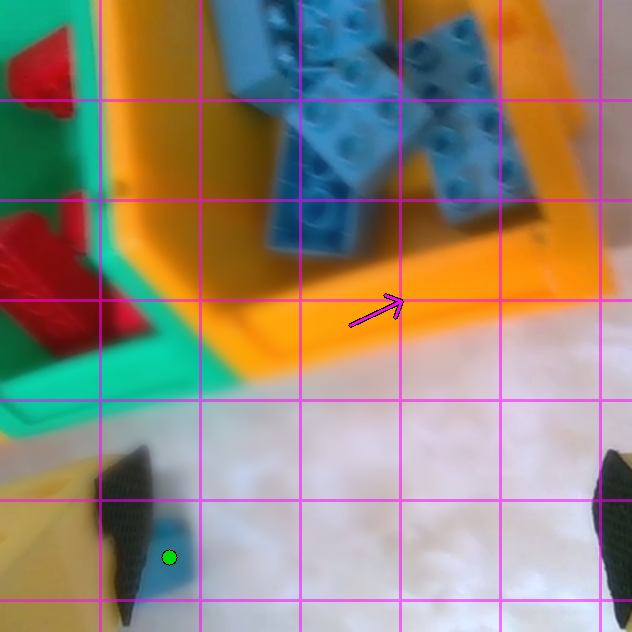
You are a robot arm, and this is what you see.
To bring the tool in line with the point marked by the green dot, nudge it left.
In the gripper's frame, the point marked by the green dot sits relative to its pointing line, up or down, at 0.141m down.
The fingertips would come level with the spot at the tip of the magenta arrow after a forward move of 0.087m.
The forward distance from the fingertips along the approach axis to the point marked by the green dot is 0.099m.
